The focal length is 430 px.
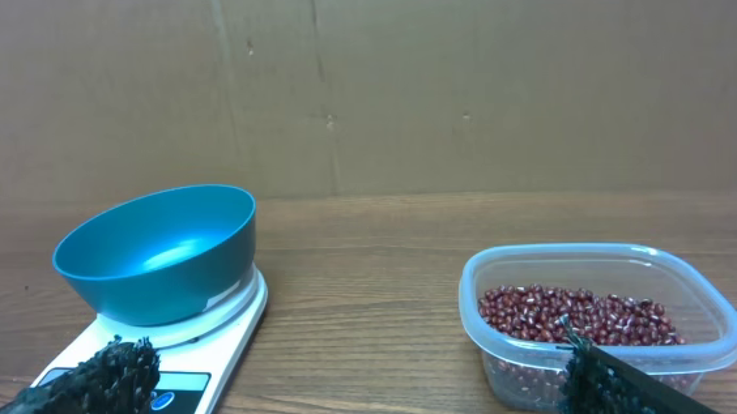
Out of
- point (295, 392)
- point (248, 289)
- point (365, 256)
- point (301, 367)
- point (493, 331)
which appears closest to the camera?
point (493, 331)

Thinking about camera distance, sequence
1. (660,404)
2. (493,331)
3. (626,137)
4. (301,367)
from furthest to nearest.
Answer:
(626,137) > (301,367) > (493,331) > (660,404)

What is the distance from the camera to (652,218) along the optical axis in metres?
0.497

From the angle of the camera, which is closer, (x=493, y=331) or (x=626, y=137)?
(x=493, y=331)

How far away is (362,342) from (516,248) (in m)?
0.149

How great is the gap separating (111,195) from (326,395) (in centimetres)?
59.8

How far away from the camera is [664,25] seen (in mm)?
495

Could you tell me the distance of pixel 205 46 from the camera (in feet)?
1.936

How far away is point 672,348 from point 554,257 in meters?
0.109

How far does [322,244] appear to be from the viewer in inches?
20.41

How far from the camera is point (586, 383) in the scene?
0.288 feet

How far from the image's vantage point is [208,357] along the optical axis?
0.329 meters

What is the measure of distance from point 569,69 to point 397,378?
0.432 m

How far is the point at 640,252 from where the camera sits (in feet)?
1.033

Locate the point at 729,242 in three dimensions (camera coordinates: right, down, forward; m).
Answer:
(0.376, 0.037, 0.440)

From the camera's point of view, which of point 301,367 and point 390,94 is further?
point 390,94

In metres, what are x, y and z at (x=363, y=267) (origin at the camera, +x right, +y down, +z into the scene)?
(-0.005, 0.066, 0.466)

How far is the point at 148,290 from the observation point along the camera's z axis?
1.011ft

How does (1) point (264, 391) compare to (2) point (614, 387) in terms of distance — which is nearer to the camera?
(2) point (614, 387)

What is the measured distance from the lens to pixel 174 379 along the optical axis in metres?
0.313

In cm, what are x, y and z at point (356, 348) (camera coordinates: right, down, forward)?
(-1.1, 11.8, 35.4)

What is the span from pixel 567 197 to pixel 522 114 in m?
0.128

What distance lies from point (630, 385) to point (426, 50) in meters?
0.529
